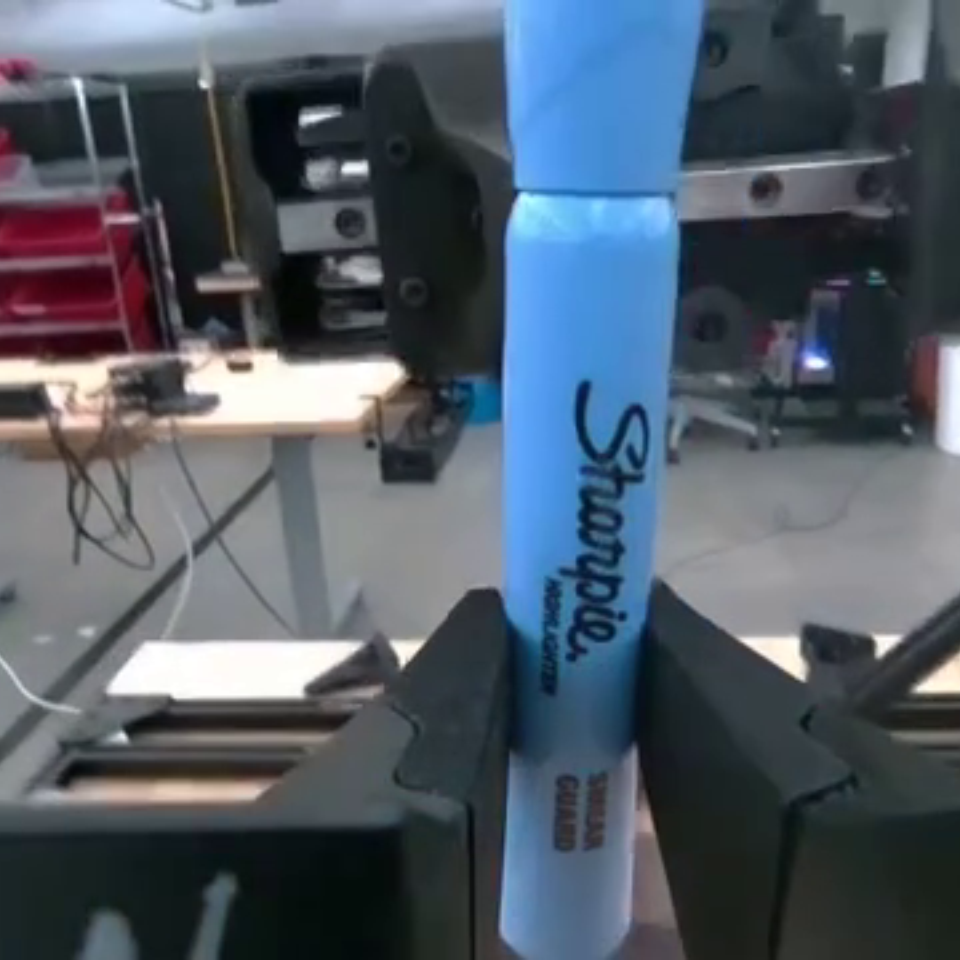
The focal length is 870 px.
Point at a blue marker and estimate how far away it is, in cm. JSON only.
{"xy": [601, 54], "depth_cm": 7.2}
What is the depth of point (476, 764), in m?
0.065
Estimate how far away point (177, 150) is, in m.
4.393
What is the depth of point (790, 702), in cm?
7.4
